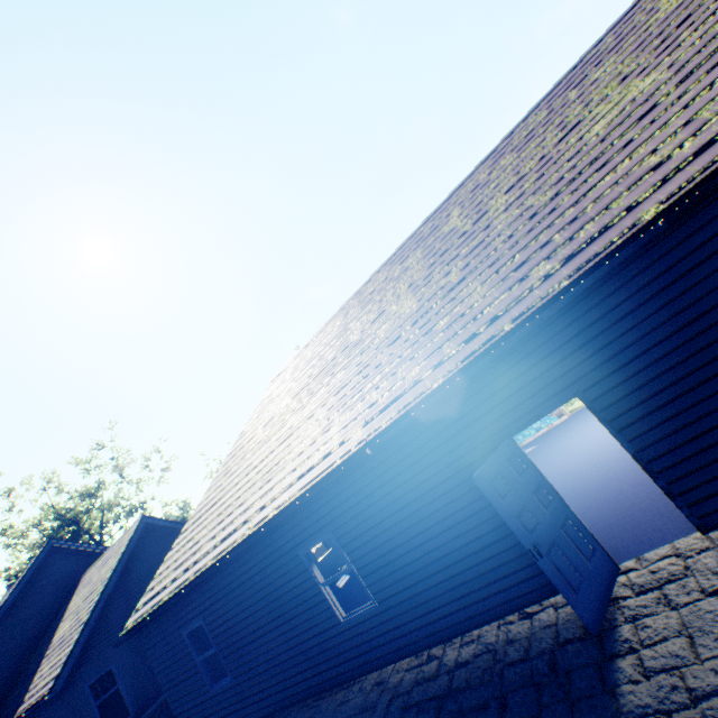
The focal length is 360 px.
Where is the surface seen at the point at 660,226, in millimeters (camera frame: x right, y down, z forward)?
(3497, -1543, 4168)

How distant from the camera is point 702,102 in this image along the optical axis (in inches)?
189

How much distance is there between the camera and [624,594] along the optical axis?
4516 mm

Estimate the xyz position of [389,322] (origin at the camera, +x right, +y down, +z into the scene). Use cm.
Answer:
(73, -86, 852)

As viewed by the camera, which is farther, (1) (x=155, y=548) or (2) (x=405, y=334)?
(1) (x=155, y=548)

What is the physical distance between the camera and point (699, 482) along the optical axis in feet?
14.8

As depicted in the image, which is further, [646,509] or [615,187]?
[646,509]

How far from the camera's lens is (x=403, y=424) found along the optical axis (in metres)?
5.78

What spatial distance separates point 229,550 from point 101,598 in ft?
40.3

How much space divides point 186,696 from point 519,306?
12.7 meters

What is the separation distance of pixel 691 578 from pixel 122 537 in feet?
75.9

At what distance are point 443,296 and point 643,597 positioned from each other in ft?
17.4

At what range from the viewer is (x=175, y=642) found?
9609 mm

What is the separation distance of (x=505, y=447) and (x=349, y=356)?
4.82 meters

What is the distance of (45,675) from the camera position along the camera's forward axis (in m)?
14.4

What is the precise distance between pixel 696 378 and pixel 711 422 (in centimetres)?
56

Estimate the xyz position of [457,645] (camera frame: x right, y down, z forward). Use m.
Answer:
(1.60, 4.68, 5.86)

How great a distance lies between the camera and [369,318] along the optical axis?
9.73m

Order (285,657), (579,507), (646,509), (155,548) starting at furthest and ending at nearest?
(155,548) > (285,657) > (579,507) > (646,509)

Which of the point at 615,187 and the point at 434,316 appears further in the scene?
the point at 434,316

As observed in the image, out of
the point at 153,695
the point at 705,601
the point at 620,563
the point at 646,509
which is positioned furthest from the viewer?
the point at 153,695

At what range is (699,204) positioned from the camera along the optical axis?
4051 millimetres

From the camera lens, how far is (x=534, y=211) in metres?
6.45
